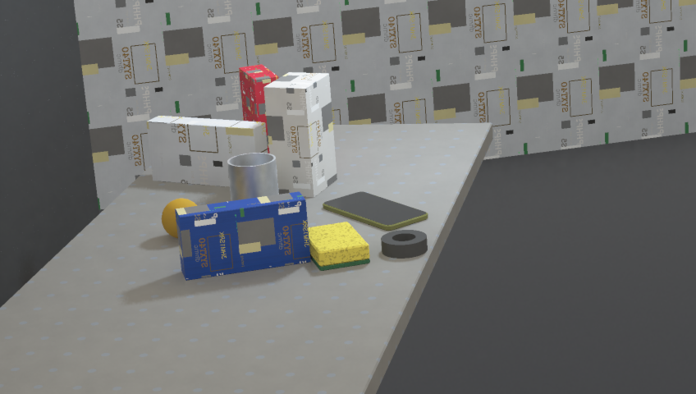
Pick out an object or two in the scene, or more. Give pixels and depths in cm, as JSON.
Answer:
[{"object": "phone", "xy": [375, 211], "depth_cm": 249.3}]

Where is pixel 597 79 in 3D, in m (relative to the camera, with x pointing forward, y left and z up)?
(5.789, -0.827, 0.391)

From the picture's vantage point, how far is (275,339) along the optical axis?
6.825 ft

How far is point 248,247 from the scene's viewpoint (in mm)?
2304

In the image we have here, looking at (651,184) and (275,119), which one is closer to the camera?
(275,119)

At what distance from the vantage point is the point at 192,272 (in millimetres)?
2295

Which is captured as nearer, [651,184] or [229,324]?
[229,324]

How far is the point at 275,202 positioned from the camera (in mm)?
2302

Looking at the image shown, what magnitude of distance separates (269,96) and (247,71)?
15.9 centimetres

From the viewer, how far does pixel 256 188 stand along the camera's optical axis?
250.0cm

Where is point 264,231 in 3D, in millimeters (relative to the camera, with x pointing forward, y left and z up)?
(2303, 110, -46)

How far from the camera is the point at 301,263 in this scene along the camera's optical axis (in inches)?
91.65

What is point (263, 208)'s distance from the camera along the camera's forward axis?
7.524 ft

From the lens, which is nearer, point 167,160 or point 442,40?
point 167,160

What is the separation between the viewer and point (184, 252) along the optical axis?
2285 mm

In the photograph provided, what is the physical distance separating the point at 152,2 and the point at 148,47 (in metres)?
0.143

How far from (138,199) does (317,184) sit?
279 mm

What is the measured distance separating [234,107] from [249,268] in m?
3.279
